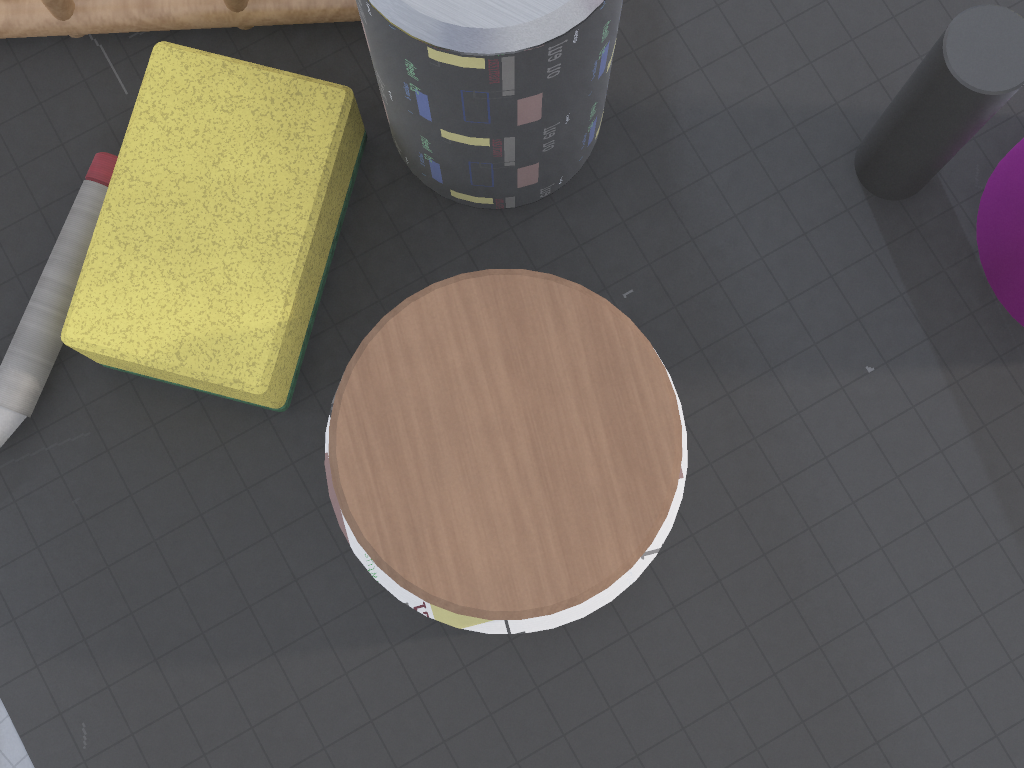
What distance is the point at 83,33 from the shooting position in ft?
1.319

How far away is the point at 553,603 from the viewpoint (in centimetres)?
28.6

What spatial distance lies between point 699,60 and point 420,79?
13.2 centimetres

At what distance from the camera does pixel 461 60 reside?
28.7 centimetres

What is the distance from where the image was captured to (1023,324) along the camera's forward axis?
39.1cm

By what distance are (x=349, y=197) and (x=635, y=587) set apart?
0.146 meters

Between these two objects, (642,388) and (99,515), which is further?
(99,515)

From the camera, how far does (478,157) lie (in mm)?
349

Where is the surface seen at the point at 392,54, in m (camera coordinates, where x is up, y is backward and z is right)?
(0.077, -0.304, -0.028)

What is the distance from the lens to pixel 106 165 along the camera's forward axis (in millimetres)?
388

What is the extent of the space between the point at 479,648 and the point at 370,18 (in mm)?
181

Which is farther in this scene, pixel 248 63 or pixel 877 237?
pixel 877 237

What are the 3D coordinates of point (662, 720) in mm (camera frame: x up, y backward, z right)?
(-97, -374, 43)

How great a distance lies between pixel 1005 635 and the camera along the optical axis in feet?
1.238

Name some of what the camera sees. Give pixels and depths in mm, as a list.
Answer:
- sponge (218,227): 360 mm

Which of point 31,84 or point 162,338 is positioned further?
point 31,84

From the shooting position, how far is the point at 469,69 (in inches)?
11.46

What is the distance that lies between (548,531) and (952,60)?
152 millimetres
